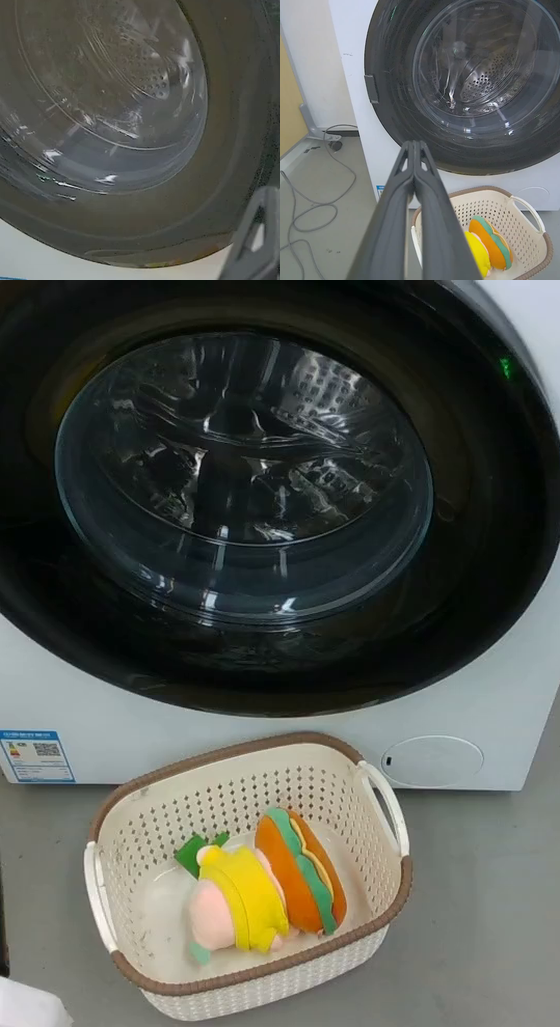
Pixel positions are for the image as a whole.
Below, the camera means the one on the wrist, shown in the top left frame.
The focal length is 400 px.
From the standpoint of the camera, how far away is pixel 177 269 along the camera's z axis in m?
0.571

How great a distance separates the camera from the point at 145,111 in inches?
20.77

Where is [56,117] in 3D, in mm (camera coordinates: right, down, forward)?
(-104, -28, 588)

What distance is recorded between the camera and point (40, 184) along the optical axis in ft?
1.873

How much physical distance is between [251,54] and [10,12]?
304 millimetres

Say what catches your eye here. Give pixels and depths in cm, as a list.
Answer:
- door [77, 64]: 54.1 cm

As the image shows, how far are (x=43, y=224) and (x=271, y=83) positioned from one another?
0.369 meters

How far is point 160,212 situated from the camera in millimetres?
487

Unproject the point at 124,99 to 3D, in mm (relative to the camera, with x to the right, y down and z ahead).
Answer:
(-17, -50, 536)

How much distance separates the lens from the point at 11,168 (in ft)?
1.901

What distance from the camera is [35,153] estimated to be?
1.942 feet

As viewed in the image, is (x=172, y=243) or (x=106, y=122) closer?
(x=172, y=243)

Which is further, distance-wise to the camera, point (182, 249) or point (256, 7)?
point (182, 249)

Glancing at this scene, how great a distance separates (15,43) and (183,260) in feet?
1.079

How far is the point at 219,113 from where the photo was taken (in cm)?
39.8

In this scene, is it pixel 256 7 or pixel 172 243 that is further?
pixel 172 243

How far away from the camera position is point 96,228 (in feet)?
1.778

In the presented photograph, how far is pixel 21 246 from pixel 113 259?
0.190 meters
